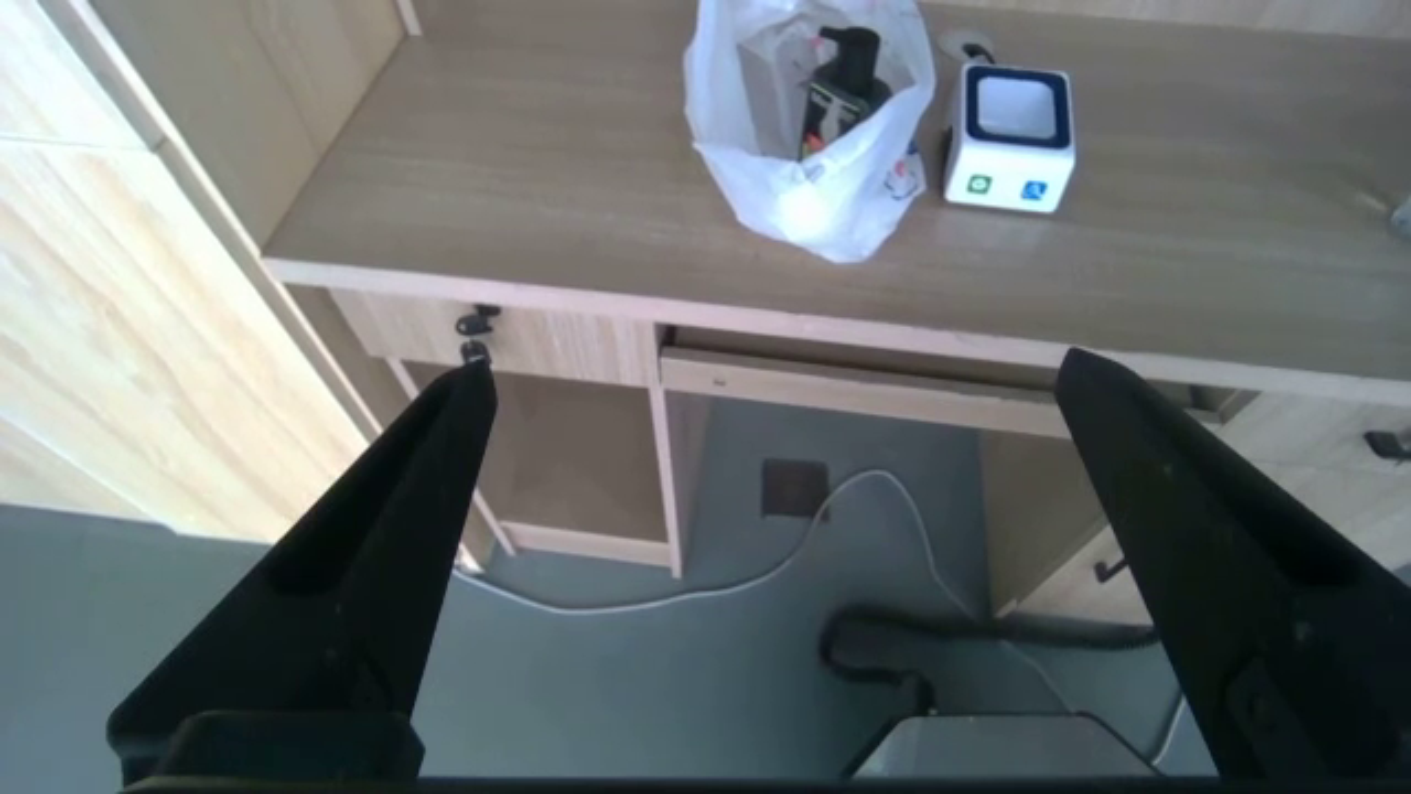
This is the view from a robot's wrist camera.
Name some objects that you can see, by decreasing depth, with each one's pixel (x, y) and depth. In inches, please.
white plastic bag: [748, 62], 26.8 in
white box: [1013, 135], 22.2 in

